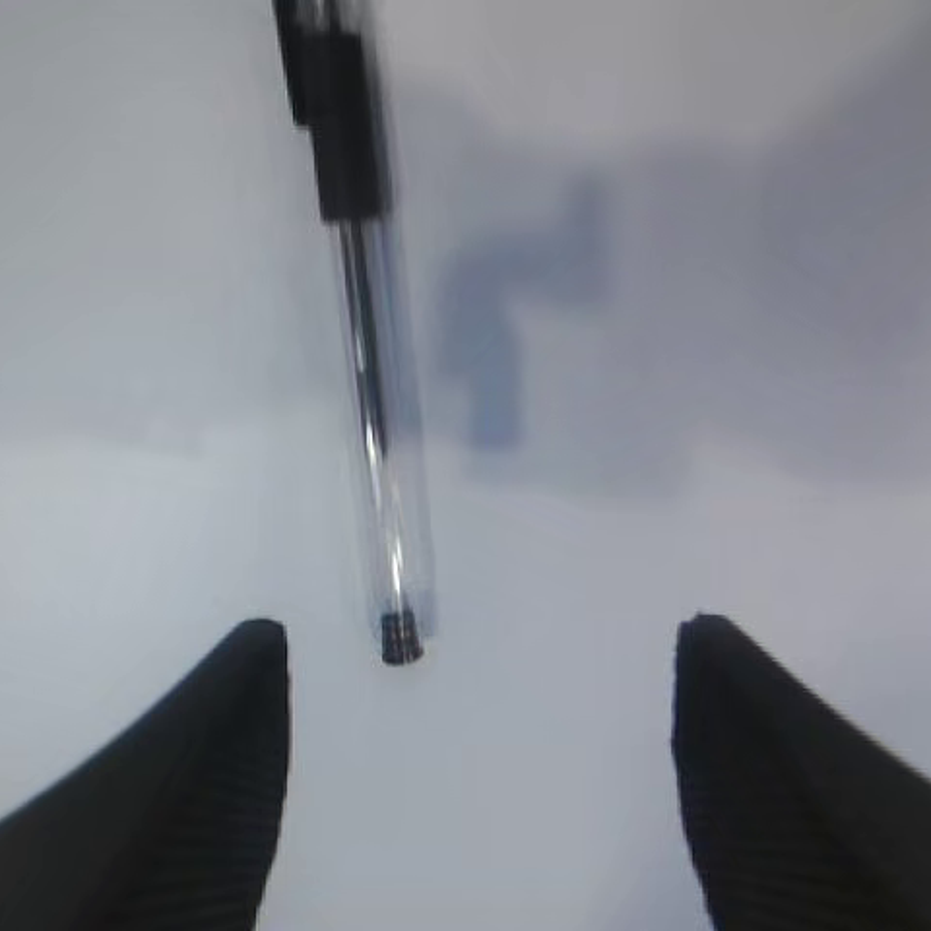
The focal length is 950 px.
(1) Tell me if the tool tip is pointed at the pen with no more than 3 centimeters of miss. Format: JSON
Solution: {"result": false}
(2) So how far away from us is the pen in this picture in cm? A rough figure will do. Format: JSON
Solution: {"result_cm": 15}
